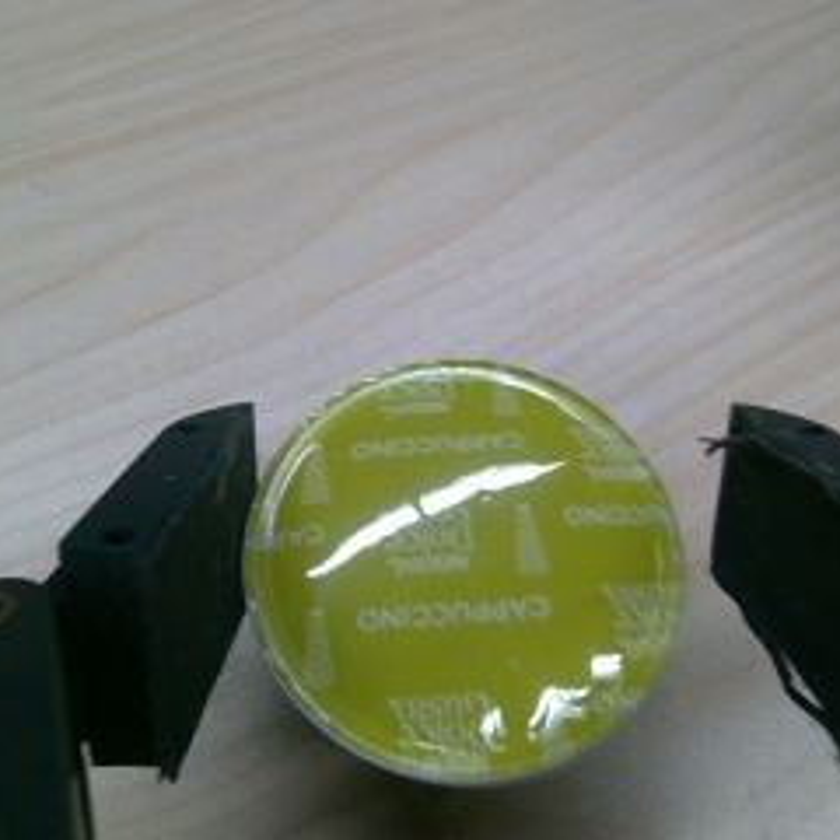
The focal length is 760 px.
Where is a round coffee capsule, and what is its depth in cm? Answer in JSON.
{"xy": [467, 568], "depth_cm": 7.6}
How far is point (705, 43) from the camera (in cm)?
19.3
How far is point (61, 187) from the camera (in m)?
0.163
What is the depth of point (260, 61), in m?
0.184
